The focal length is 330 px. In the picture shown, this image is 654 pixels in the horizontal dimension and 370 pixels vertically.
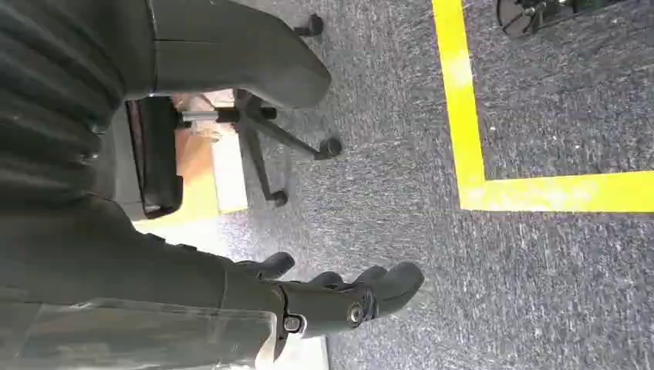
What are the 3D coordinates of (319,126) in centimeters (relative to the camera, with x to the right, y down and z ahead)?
(-2.4, -19.8, 109.0)

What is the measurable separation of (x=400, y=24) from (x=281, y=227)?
0.874 m

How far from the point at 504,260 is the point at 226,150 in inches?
46.68

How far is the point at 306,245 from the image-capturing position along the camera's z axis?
49.19 inches

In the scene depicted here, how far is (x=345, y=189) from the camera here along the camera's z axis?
1.044 m

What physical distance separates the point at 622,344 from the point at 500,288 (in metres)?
0.207

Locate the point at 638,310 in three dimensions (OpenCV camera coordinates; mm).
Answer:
(523, 206, 555)

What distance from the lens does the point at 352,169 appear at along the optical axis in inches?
39.73

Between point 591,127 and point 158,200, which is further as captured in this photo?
point 158,200

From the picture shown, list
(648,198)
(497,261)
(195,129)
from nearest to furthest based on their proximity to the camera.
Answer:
1. (648,198)
2. (497,261)
3. (195,129)

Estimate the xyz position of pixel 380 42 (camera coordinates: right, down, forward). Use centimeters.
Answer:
(13.8, -37.7, 86.1)

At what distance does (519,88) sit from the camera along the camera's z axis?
0.639 m

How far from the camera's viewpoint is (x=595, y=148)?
1.857 ft

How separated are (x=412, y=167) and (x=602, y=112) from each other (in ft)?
1.288

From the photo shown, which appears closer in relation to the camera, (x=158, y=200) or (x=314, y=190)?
(x=158, y=200)

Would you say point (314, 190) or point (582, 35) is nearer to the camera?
point (582, 35)

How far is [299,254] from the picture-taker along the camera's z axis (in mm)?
1295

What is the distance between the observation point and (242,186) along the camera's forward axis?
1561 millimetres

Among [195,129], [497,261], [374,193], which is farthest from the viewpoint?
[195,129]

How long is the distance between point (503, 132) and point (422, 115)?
0.195 meters

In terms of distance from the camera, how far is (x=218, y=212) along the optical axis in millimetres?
1534

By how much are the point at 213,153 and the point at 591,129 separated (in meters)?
1.334

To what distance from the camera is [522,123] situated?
645 mm
